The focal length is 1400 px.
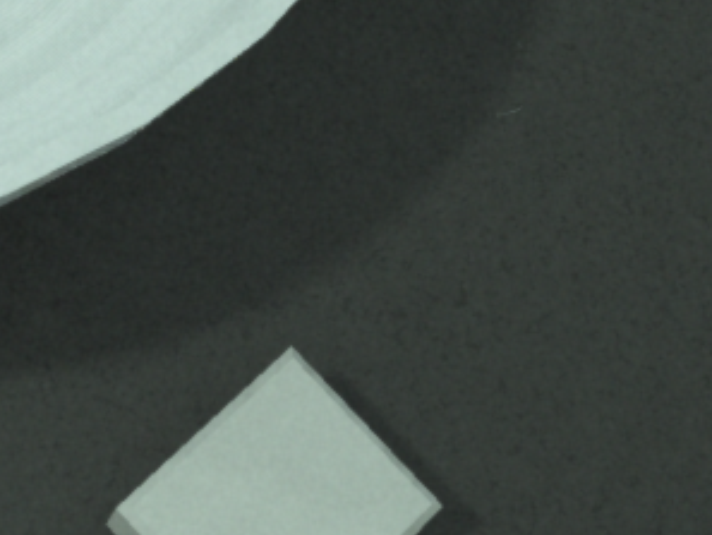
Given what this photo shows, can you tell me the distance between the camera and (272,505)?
0.580ft

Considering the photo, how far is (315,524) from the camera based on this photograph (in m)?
0.178

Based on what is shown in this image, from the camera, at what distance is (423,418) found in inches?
8.14

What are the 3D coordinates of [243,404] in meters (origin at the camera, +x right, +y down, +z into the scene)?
(-0.014, 0.018, 0.180)

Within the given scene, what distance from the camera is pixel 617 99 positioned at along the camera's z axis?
230 millimetres

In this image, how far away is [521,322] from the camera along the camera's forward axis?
8.45 inches

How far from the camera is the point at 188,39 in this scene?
175mm

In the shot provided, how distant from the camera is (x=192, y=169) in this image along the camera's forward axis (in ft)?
0.687

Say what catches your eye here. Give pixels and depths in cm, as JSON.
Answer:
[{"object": "block", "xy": [274, 517], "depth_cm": 17.7}]

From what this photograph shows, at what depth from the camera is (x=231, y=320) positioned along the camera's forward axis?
204 millimetres
